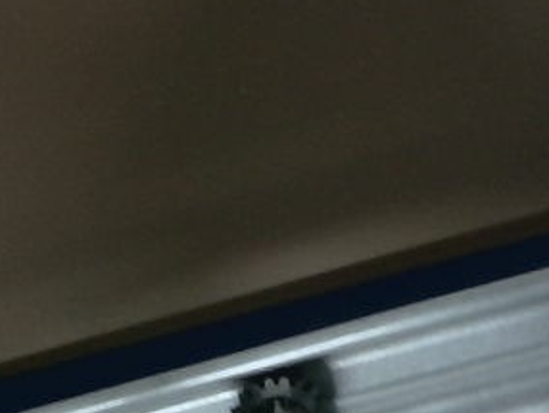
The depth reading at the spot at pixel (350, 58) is 18.1 centimetres.
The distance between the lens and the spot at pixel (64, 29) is 18.7 centimetres.
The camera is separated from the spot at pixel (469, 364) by 17.9 centimetres.
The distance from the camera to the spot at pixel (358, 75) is 18.1 centimetres.
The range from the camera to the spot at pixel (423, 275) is 18.1 centimetres.
